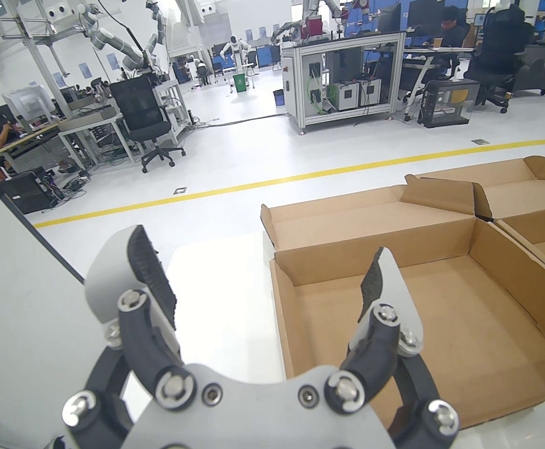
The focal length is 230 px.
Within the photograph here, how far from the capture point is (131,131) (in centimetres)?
278.5

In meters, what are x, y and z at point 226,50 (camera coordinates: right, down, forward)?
(-1.155, -4.423, 5.753)

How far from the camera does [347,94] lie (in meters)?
2.805

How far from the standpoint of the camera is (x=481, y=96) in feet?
9.460

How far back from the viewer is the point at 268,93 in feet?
16.659

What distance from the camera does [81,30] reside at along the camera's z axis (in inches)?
114.87

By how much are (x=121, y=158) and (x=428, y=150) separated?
13.555ft

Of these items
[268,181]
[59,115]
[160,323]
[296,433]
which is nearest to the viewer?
[296,433]

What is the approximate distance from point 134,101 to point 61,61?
2335 mm

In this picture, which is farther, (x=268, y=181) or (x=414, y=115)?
(x=414, y=115)

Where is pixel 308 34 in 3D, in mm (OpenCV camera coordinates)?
(409, -2187, 2633)

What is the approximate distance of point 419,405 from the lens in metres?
0.062

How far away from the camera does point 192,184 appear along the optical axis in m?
2.393

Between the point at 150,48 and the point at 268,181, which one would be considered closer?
the point at 268,181

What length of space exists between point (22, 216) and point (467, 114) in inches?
147.92

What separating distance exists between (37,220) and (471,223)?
11.904 ft

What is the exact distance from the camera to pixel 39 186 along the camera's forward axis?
7.896 ft

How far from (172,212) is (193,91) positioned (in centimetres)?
568.9

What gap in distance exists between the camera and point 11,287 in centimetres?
35.2

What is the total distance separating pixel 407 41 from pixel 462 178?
10.075 ft

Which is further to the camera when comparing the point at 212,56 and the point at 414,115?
the point at 212,56

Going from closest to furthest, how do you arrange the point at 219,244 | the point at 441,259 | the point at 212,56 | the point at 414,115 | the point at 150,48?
the point at 441,259
the point at 219,244
the point at 414,115
the point at 150,48
the point at 212,56

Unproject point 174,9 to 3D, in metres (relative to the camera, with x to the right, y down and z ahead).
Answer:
(-2.101, -4.640, 4.678)
